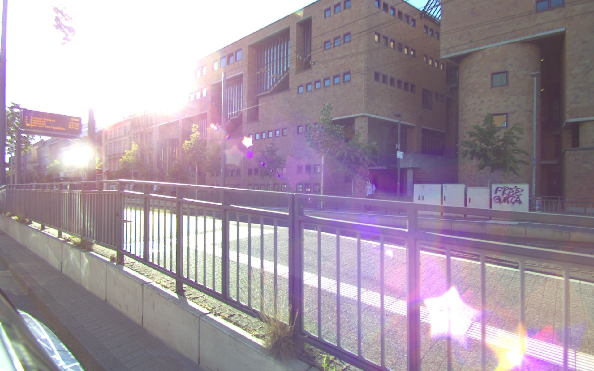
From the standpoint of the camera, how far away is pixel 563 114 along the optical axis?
24.9 metres

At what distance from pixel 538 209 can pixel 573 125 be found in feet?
59.5

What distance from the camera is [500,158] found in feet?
66.6

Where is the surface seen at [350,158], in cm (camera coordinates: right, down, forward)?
(504, -219, 2659)

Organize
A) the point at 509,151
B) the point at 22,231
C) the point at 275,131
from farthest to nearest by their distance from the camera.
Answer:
the point at 275,131, the point at 509,151, the point at 22,231

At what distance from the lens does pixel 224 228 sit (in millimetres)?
6407

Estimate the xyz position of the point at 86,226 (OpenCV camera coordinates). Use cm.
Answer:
(-304, 60, 456)

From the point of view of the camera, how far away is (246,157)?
4049 cm

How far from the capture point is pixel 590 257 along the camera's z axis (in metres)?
6.49

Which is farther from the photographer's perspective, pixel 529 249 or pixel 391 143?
pixel 391 143

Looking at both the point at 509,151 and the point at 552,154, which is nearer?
the point at 509,151

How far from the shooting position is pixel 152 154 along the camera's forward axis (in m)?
58.2

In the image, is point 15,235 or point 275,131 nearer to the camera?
point 15,235

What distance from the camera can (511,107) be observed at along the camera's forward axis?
80.4 feet

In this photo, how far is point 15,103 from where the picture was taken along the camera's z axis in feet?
55.1

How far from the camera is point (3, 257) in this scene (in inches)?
241

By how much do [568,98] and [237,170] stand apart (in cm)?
3377

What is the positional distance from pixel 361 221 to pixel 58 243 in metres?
10.0

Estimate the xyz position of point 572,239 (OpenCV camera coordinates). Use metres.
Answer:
(7.62, 1.45, 8.41)

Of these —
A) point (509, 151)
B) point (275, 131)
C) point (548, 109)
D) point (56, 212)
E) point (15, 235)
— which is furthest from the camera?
point (275, 131)

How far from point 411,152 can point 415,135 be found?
184 centimetres

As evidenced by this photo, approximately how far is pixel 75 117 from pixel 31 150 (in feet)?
29.9

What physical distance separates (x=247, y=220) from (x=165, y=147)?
44355 mm
